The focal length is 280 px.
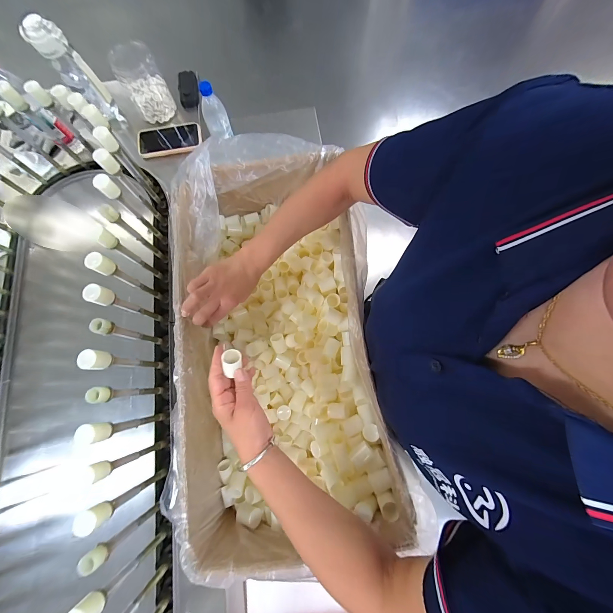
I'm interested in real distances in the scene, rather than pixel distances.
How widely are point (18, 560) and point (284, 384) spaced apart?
604 mm

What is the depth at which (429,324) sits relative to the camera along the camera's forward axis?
240mm

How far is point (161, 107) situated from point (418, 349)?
34.14 inches

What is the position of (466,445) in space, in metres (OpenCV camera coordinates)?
(0.119, 0.103, 0.206)

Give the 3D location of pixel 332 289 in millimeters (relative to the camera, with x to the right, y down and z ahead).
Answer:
(51, -34, 552)

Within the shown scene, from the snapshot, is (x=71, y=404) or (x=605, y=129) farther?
(x=71, y=404)

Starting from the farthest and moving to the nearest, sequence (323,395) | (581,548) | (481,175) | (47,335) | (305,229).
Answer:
1. (47,335)
2. (323,395)
3. (305,229)
4. (481,175)
5. (581,548)

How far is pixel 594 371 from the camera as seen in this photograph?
0.506 ft

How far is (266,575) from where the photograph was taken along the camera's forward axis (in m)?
0.354

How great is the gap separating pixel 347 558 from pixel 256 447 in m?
0.154

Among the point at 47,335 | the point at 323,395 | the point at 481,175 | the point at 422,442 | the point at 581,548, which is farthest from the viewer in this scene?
the point at 47,335

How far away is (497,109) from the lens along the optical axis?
20.4 centimetres

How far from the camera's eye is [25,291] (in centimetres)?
67.0

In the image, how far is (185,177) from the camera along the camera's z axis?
0.512m

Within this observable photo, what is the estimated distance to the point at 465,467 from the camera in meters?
0.207

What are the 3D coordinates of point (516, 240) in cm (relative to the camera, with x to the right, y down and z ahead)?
(13.4, -4.2, 17.7)

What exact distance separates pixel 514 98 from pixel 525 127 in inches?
1.02

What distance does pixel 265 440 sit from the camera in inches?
14.77

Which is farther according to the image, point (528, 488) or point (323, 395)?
point (323, 395)

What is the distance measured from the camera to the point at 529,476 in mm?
170

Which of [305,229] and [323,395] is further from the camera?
[323,395]

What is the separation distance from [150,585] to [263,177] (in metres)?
0.729

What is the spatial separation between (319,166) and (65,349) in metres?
0.813
